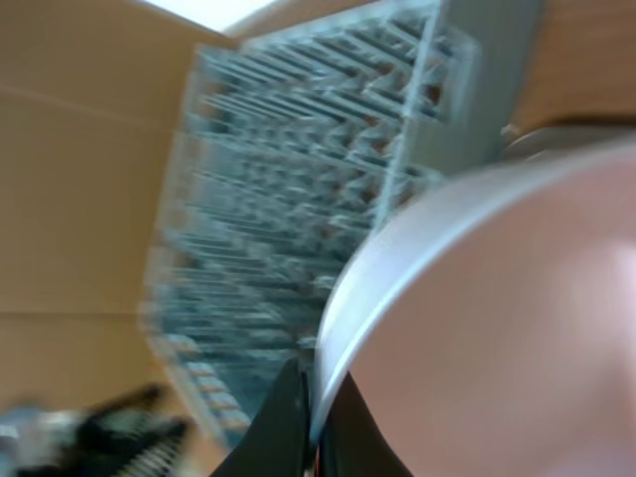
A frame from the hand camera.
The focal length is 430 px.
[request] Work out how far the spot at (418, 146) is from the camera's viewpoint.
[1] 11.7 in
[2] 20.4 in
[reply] [1]
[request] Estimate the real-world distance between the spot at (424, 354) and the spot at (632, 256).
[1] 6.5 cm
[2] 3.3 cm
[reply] [1]
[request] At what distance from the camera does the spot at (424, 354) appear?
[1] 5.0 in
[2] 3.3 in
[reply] [1]
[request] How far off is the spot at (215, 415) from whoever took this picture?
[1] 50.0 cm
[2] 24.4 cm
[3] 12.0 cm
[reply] [1]
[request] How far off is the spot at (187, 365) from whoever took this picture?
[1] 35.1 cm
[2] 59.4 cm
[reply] [2]
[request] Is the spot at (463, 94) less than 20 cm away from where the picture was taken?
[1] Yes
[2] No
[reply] [2]
